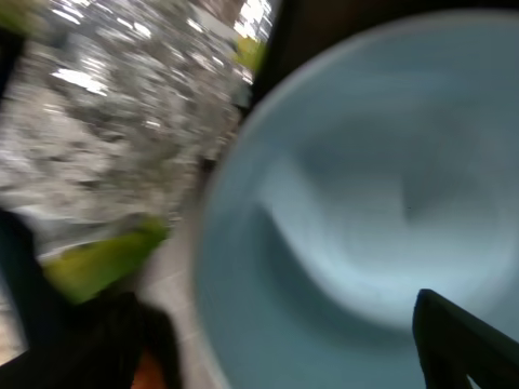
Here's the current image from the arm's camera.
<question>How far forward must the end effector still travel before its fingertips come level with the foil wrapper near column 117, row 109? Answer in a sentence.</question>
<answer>The forward offset of the foil wrapper near column 117, row 109 from the gripper's fingertips along the tool axis is 0.029 m.</answer>
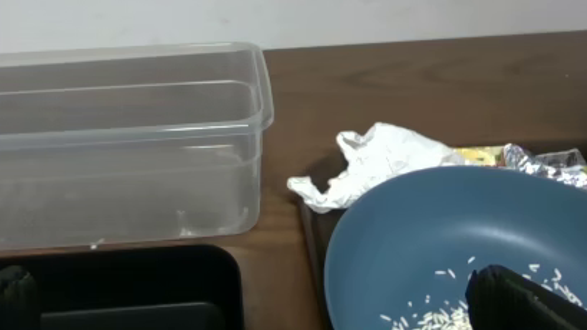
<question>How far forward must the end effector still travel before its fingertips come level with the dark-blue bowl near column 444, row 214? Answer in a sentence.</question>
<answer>The forward offset of the dark-blue bowl near column 444, row 214 from the gripper's fingertips along the tool axis is 0.183 m.</answer>
